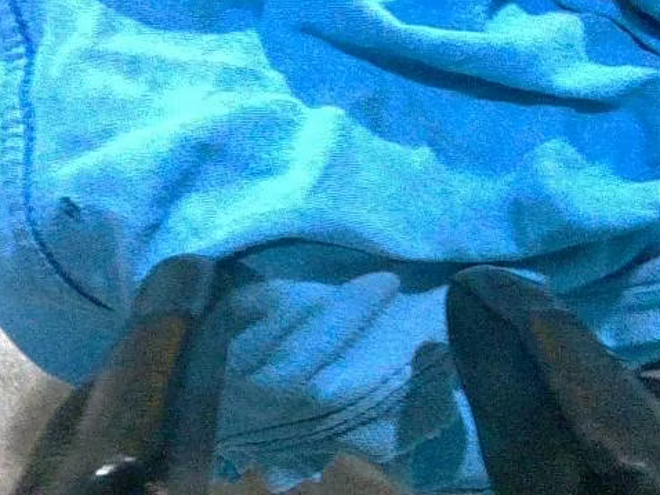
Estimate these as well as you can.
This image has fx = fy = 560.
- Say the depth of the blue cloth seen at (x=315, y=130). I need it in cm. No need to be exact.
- 12 cm
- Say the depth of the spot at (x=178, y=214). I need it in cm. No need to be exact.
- 11 cm
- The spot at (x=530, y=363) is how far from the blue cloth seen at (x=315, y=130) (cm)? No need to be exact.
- 6 cm
